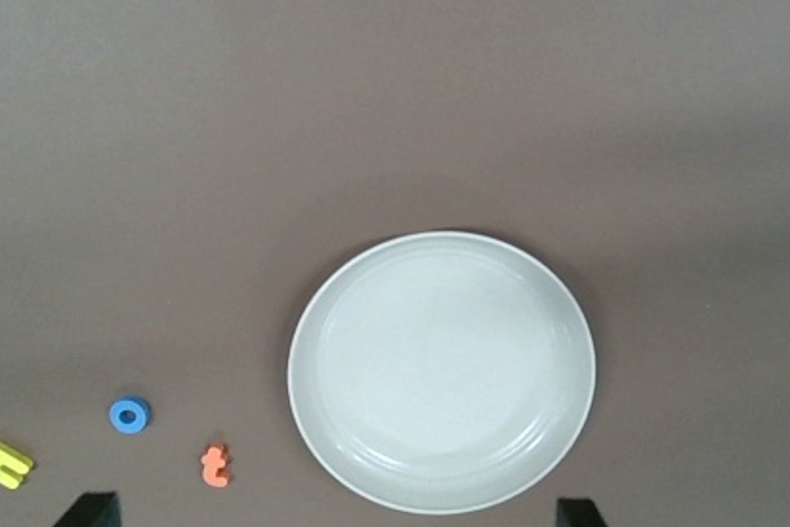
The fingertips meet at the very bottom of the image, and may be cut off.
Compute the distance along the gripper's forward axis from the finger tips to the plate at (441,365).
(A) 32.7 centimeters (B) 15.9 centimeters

A

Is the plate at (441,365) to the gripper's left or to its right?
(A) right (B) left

A

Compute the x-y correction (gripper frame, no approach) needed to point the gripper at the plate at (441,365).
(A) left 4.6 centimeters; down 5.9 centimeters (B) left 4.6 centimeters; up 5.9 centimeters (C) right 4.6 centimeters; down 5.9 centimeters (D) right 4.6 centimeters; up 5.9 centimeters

C

